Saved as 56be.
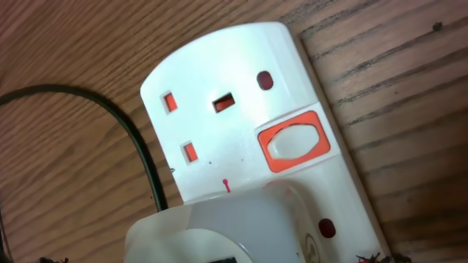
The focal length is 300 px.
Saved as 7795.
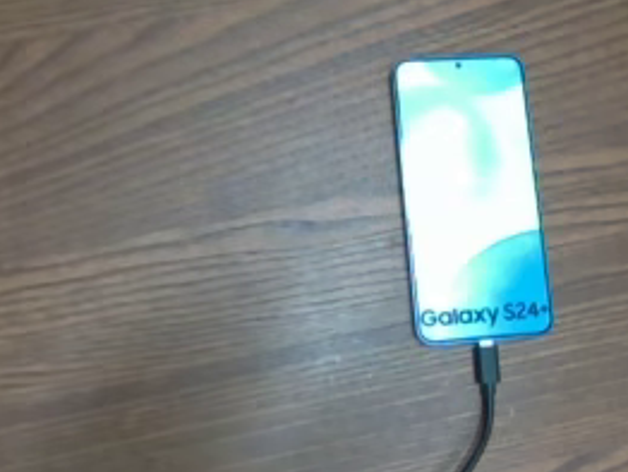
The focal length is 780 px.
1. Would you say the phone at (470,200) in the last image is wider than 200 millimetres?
No.
